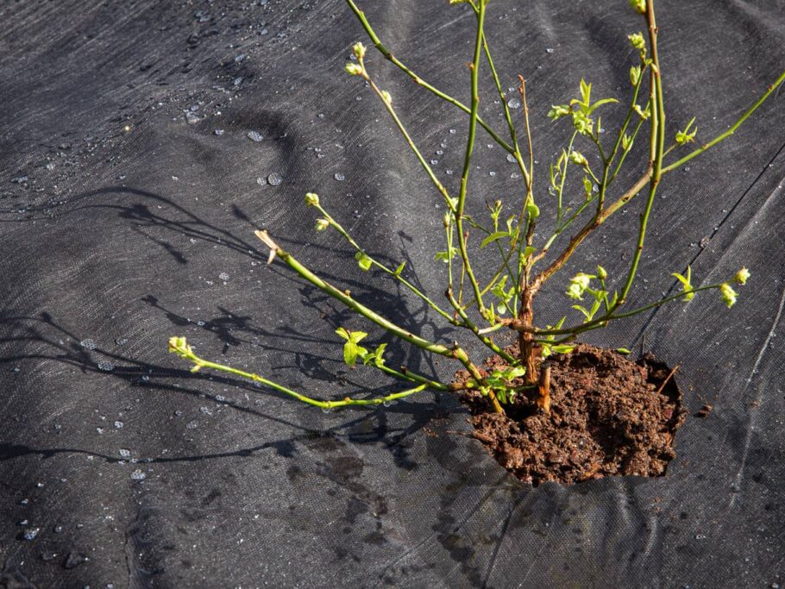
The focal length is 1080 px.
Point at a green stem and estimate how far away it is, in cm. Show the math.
Pixel: (294, 393)
Opposite edges: (175, 351), (445, 388)
Span in the image = √((445 − 175)² + (388 − 351)²) = 273 px
True span ≈ 20.4 cm
Distance from the camera = focal length × true span / span in the image = 1080 × 20.4 / 273 = 80.7 cm
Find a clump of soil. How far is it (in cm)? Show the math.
Pixel: (587, 420)
Opposite edges: (474, 436), (680, 404)
Span in the image = √((680 − 474)² + (436 − 404)²) = 208 px
True span ≈ 18.4 cm
Distance from the camera = focal length × true span / span in the image = 1080 × 18.4 / 208 = 95.5 cm
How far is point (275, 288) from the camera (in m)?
1.029
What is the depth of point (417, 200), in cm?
111.6
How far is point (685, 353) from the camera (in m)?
1.013
